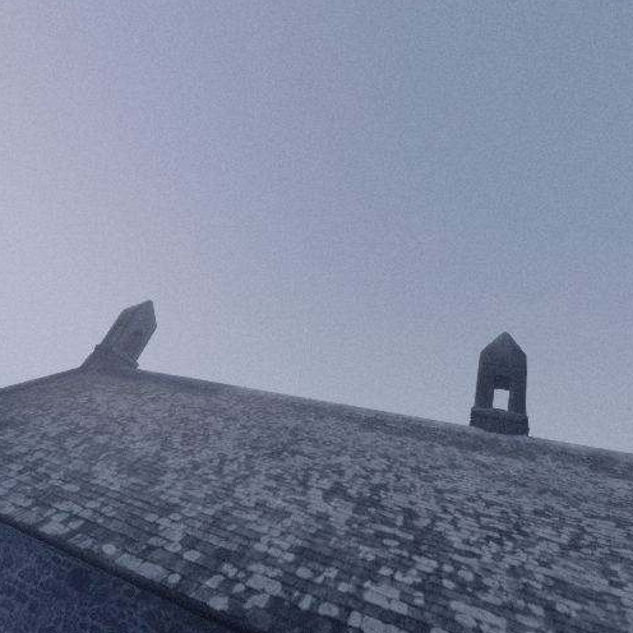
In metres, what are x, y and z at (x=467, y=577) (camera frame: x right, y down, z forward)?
(2.95, 5.07, 7.99)

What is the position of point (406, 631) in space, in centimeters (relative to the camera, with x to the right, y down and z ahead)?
(153, 524, 699)

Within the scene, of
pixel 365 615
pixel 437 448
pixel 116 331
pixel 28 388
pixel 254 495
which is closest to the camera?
pixel 365 615

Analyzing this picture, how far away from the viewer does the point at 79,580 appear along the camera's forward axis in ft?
29.9

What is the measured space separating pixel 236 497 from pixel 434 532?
4892 millimetres

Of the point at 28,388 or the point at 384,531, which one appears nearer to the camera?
the point at 384,531

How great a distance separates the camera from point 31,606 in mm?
9194

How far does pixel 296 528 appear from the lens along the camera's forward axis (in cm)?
951

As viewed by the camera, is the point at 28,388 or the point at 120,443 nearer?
the point at 120,443

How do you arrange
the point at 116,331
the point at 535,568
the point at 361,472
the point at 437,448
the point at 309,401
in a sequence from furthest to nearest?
the point at 116,331, the point at 309,401, the point at 437,448, the point at 361,472, the point at 535,568

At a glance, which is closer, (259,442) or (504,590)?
(504,590)

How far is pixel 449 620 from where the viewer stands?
23.3ft

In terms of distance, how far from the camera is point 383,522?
9631 millimetres

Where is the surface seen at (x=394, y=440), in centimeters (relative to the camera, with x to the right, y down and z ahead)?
(266, 418, 1366)

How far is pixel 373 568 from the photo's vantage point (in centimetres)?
828

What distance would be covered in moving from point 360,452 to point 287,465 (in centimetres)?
232

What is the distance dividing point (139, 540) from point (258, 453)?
4.07m

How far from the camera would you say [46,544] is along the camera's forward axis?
995 cm

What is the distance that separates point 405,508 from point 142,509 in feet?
21.0

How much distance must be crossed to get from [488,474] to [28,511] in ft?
39.0

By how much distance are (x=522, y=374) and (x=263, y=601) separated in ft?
36.4

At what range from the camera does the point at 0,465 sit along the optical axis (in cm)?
1291

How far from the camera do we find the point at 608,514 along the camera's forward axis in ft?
31.7
